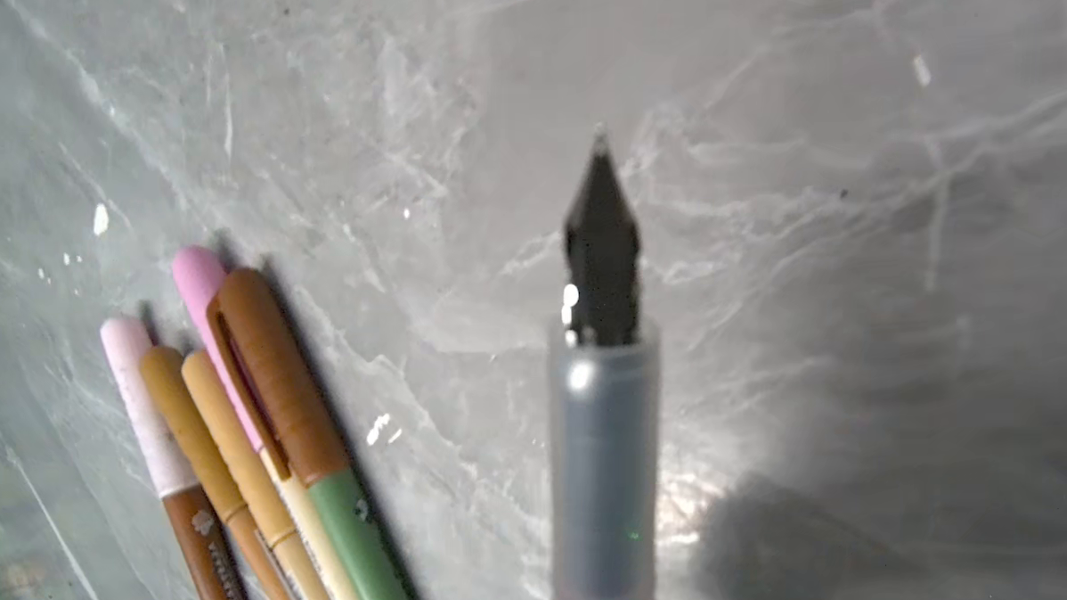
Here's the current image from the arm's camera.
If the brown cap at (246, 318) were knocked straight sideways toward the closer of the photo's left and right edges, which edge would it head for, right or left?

left

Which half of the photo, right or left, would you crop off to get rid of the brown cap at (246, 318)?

left

